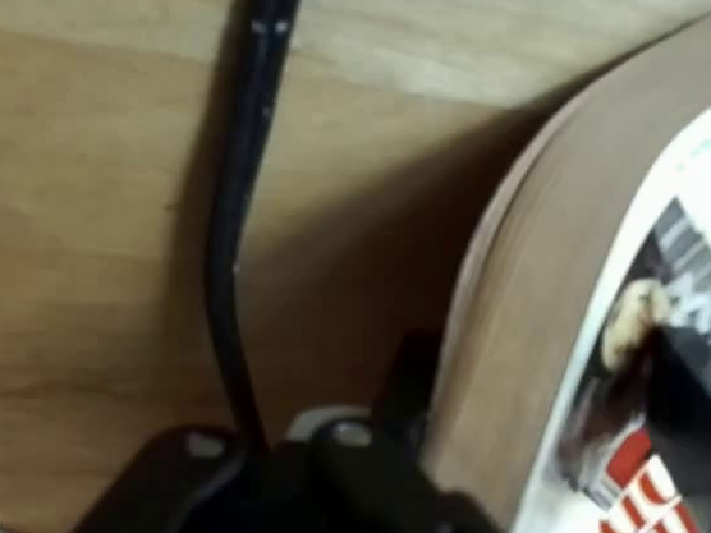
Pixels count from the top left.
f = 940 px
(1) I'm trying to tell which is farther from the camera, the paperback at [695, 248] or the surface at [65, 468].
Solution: surface at [65, 468]
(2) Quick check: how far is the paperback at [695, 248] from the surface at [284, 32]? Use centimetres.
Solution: 7.4
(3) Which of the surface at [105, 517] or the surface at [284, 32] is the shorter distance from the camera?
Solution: surface at [105, 517]
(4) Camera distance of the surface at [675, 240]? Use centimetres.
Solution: 14.9
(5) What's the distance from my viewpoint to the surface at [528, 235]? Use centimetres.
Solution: 14.7
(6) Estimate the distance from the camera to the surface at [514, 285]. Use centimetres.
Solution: 14.8
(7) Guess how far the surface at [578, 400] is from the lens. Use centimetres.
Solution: 15.1
